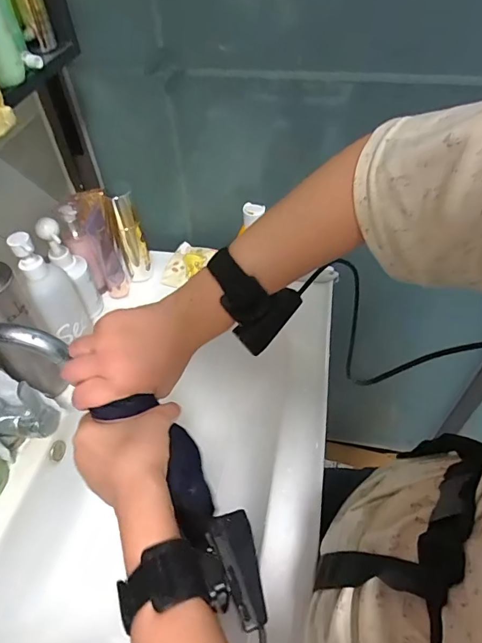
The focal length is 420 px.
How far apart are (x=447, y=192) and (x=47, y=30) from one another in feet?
1.66

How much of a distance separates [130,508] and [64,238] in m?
0.50

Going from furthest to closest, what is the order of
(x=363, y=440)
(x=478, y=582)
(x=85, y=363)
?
1. (x=363, y=440)
2. (x=85, y=363)
3. (x=478, y=582)

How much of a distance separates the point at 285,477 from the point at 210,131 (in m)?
0.91

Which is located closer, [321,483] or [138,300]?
[321,483]

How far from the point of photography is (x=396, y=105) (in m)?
0.61

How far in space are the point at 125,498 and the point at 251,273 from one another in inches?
7.58

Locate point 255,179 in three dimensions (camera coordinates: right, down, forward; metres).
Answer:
(0.044, -0.427, 1.264)

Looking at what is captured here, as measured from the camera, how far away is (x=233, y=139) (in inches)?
44.87

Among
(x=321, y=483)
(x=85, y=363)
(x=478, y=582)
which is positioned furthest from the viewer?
(x=321, y=483)

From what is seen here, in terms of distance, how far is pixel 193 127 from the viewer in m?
1.09

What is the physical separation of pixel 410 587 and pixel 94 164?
747mm

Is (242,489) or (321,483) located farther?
(242,489)

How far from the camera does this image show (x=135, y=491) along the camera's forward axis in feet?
0.96

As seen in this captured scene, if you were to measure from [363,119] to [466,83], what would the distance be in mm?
142

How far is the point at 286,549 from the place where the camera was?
478mm

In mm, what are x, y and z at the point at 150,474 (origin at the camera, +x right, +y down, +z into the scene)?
(-65, 110, 303)

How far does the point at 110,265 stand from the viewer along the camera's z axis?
741mm

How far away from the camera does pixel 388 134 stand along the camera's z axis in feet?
0.99

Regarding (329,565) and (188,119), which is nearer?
(329,565)

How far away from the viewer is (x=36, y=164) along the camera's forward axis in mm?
767

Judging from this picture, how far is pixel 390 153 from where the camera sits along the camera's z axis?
0.29 meters

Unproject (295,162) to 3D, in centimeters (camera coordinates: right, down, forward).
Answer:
(10.4, -30.5, 81.1)
